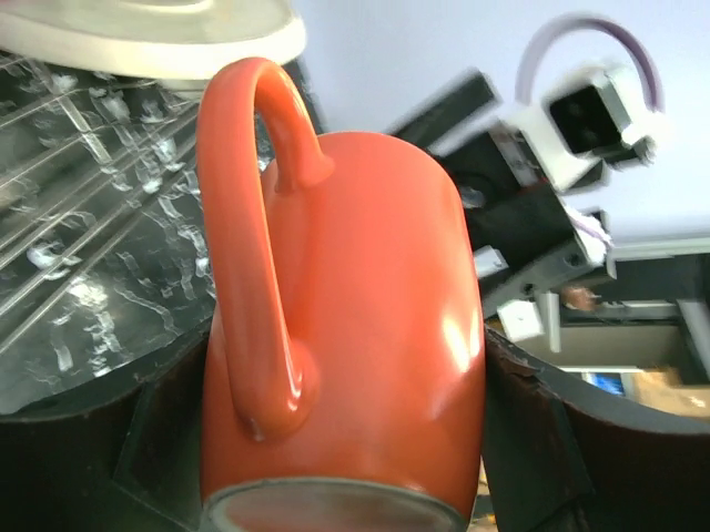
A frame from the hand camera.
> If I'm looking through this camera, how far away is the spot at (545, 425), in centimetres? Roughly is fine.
8 centimetres or so.
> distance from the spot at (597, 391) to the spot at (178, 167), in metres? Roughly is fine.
Roughly 0.47 metres in a straight line.
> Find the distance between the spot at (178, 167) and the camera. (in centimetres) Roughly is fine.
The depth is 46 centimetres.
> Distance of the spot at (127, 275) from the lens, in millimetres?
It's 396 millimetres away.
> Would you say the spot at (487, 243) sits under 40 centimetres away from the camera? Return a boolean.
True
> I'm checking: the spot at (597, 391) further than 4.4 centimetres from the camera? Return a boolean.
True
